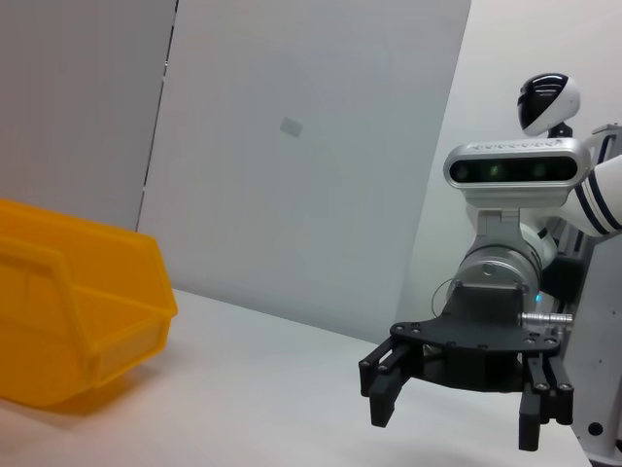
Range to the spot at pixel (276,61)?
around 82.6 cm

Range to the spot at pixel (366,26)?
around 79.9 cm

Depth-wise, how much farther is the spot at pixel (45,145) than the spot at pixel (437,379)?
around 27.6 cm

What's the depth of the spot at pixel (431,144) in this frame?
around 79.4 cm

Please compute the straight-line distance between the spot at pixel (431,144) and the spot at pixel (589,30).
around 186.3 cm

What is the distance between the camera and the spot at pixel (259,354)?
around 64.5 cm

